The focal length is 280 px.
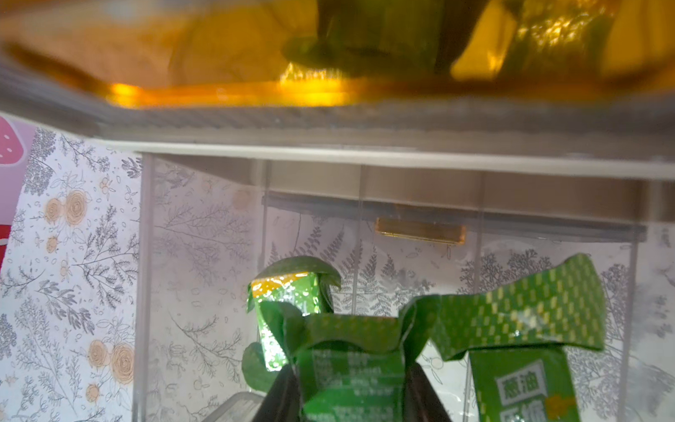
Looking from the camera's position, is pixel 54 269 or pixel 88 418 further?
pixel 54 269

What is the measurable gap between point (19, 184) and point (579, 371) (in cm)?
66.7

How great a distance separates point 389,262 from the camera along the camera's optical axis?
0.222 m

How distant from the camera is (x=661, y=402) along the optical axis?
158 mm

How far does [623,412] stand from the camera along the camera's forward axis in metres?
0.164

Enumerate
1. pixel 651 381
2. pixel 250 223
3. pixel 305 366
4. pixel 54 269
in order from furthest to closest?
1. pixel 54 269
2. pixel 250 223
3. pixel 651 381
4. pixel 305 366

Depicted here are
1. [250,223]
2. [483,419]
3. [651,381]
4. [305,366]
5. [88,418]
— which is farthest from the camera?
[88,418]

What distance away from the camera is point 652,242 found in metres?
0.168

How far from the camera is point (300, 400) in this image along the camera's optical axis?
78mm

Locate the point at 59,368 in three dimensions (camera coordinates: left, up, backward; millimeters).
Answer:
(320, -170, -332)

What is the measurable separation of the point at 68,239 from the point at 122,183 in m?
0.103

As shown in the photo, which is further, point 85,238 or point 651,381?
point 85,238

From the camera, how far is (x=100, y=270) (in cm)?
32.5

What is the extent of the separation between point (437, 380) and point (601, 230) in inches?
5.73

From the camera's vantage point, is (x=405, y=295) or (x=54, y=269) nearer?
(x=405, y=295)

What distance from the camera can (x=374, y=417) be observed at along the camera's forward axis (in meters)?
0.070

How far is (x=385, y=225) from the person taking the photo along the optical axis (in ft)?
0.740

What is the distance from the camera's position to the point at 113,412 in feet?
0.982

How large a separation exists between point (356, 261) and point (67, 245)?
0.356 m

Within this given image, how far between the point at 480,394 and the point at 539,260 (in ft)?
0.436

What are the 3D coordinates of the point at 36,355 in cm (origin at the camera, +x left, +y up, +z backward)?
(36.0, -16.2, -34.7)

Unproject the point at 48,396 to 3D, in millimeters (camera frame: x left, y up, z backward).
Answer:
(334, -201, -333)

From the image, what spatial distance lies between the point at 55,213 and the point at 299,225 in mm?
329
